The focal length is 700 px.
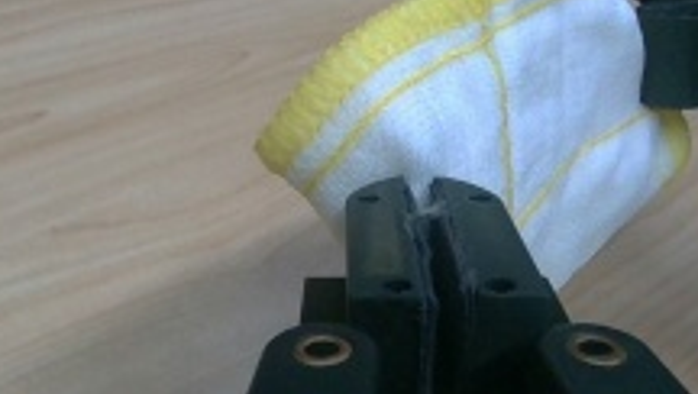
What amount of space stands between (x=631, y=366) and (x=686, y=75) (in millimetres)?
122

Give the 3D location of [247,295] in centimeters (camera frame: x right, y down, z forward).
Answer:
(-3.4, 3.3, 23.3)

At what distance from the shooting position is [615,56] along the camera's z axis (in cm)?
16.3

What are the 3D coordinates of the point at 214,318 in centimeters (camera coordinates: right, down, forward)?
(-4.3, 3.9, 22.3)

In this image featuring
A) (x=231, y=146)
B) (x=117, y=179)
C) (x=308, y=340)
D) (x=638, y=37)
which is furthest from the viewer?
(x=231, y=146)

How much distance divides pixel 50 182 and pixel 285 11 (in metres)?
0.166

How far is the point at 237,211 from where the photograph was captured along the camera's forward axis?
25.9 cm

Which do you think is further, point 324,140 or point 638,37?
point 638,37

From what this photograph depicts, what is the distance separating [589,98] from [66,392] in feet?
0.521

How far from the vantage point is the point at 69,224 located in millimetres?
237

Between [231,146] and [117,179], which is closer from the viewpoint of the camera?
[117,179]

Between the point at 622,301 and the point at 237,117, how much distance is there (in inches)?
6.77

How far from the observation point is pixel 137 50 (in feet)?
1.036

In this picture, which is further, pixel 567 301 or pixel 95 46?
pixel 95 46

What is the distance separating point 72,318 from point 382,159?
0.140 meters

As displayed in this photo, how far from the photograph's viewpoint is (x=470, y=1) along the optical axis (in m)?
0.133

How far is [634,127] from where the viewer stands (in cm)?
17.3

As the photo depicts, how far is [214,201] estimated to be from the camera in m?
0.260

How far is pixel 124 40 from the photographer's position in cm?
31.8

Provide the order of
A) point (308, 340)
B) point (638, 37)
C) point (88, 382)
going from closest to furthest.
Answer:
1. point (308, 340)
2. point (638, 37)
3. point (88, 382)

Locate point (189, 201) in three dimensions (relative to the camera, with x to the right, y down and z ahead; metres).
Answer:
(-0.058, 0.002, 0.257)

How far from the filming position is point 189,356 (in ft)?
0.694

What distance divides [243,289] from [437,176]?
0.138 metres
